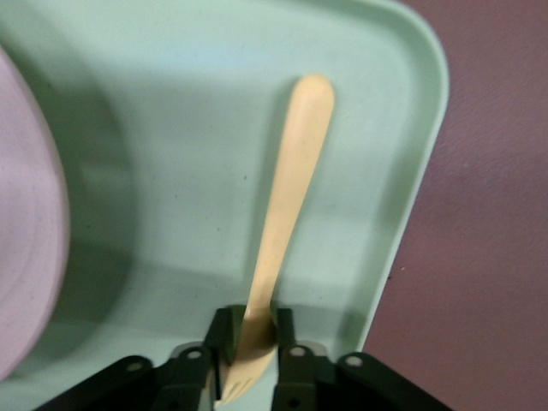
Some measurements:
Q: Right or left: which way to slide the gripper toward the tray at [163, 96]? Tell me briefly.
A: Left.
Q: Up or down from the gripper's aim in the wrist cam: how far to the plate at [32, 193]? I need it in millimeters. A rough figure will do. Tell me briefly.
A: Estimate: 68 millimeters up.
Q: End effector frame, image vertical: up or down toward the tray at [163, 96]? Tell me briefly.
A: Up from the camera's view.
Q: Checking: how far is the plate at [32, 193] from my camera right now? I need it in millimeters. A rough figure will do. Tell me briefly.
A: About 141 millimeters from the camera.
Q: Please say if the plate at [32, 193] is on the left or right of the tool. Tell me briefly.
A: left
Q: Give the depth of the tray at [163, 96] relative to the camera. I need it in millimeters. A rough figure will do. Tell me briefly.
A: Around 133 millimeters.
